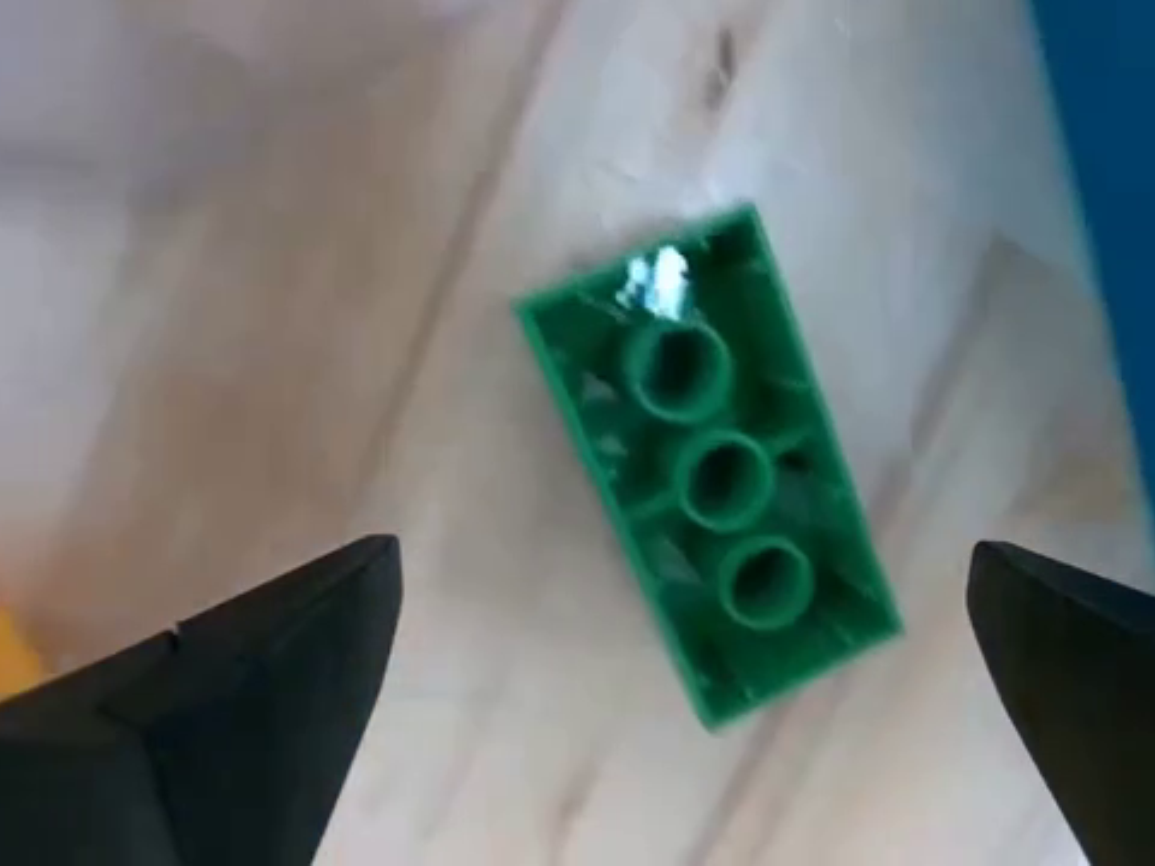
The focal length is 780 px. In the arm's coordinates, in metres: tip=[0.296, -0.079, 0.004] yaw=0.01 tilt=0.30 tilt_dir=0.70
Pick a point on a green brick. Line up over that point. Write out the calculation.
Green brick: pixel (706, 530)
Spot straight below the gripper: (692, 572)
Gap right in the image ≈ 0.002 m
Gap up in the image ≈ 0.006 m
Image right, in the arm's axes = (cos(yaw), sin(yaw)) = (cos(0.01), sin(0.01)) = (1.000, 0.010)
Image up, in the arm's axes = (-sin(yaw), cos(yaw)) = (-0.010, 1.000)
Move = gap right × image right + gap up × image up = 0.002 × (1.000, 0.010) + 0.006 × (-0.010, 1.000) = (0.002, 0.006) m
Goal = tip + move = (0.296, -0.079) + (0.002, 0.006) = (0.298, -0.073) m
Distance to move = √(0.002² + 0.006²) = 0.006 m
Lined up already (within 0.02 m)? 0.006 < 0.02, so yes
